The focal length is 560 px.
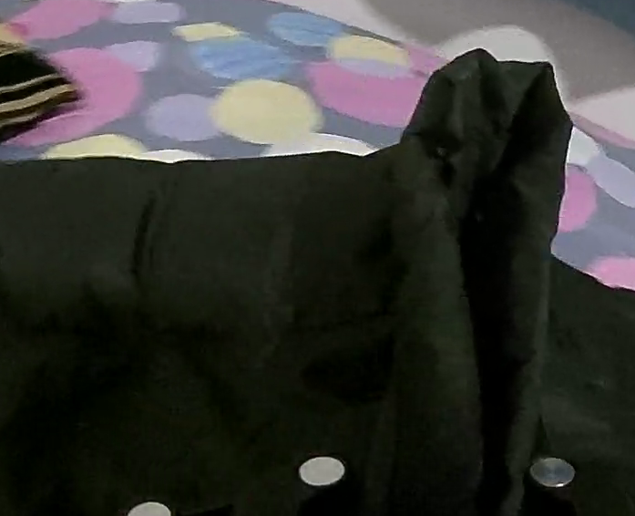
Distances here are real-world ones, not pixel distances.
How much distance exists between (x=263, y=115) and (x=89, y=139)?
16.8 cm

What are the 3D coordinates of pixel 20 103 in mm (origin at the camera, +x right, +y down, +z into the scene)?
(-253, -119, 407)

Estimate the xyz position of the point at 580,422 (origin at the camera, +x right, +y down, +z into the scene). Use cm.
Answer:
(15.8, 10.5, 30.9)

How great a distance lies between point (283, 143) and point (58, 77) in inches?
8.52

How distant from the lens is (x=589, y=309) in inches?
14.92

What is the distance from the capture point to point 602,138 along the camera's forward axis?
63.2 cm

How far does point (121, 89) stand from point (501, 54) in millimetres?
541

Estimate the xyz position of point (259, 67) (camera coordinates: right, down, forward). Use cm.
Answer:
(-6.9, -20.3, 58.4)

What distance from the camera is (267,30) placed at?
658 mm

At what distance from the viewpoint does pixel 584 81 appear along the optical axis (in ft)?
2.40

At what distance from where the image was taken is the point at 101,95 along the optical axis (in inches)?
19.73

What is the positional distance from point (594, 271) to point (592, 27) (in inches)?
17.03

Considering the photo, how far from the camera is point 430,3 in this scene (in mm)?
743

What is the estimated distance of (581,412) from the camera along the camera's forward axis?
0.32m

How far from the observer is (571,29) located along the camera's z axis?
0.69m

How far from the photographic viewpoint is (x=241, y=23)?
26.09 inches
